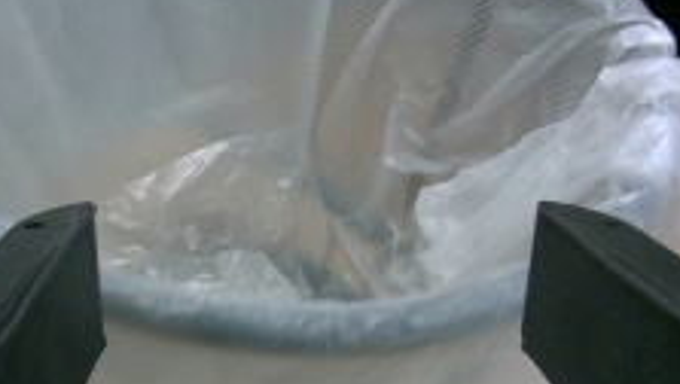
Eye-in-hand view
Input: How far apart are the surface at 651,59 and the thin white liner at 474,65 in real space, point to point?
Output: Approximately 9.8 cm.
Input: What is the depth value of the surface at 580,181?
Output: Approximately 19.1 cm.
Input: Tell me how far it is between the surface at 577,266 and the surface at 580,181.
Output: Approximately 10.7 cm.
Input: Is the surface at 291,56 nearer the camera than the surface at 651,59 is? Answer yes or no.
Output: No.
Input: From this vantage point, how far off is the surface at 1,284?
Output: Approximately 7.1 cm.
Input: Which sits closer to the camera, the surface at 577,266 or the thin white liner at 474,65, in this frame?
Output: The surface at 577,266.
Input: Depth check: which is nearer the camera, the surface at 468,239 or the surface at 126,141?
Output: The surface at 468,239.
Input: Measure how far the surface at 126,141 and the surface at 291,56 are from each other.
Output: Approximately 9.3 cm.
